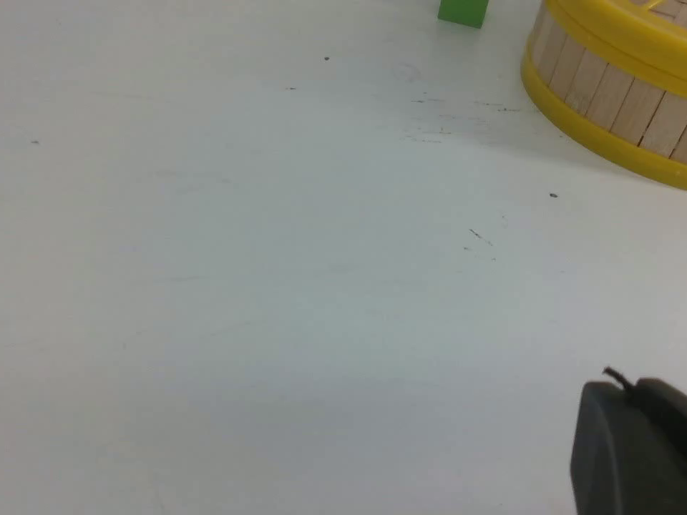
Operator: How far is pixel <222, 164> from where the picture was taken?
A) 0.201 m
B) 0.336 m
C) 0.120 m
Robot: B)
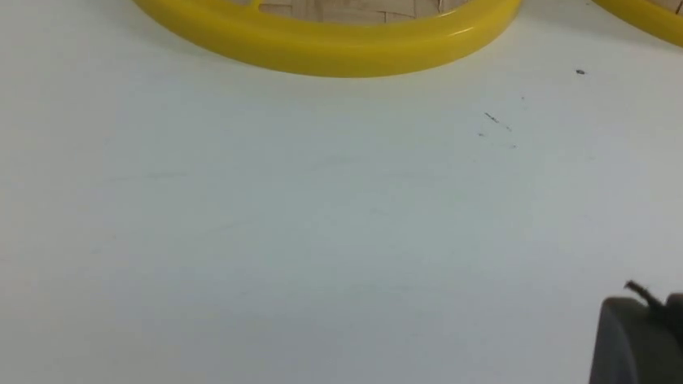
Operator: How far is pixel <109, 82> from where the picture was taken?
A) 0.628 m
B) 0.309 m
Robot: B)
